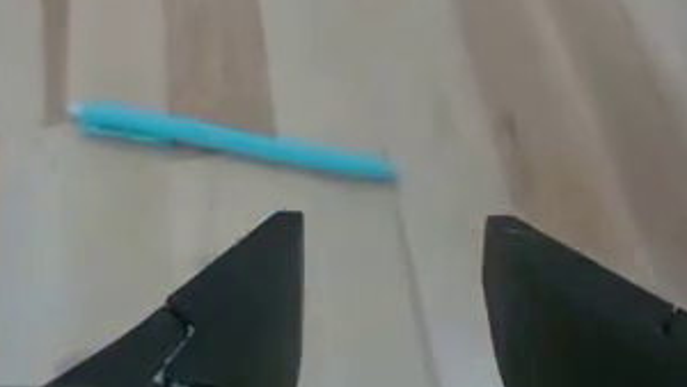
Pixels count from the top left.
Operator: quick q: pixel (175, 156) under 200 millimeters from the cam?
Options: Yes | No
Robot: No
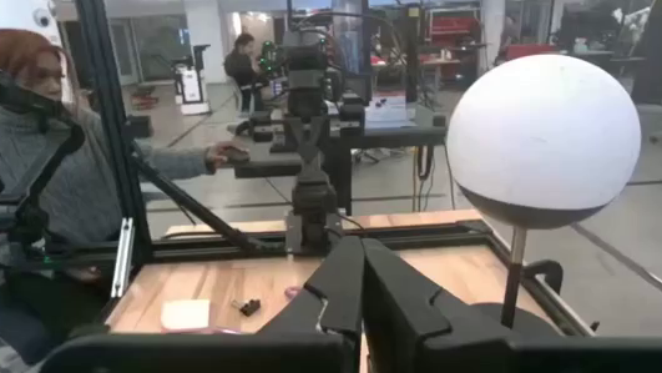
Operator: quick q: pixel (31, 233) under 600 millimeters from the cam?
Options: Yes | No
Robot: No
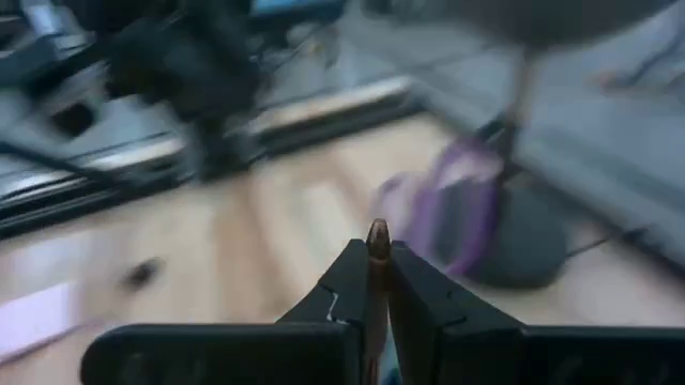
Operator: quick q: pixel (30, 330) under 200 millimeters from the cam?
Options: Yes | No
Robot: No
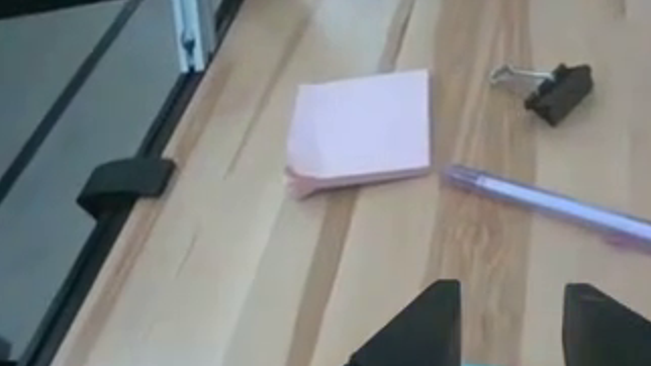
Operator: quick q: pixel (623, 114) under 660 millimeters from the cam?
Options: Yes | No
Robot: Yes
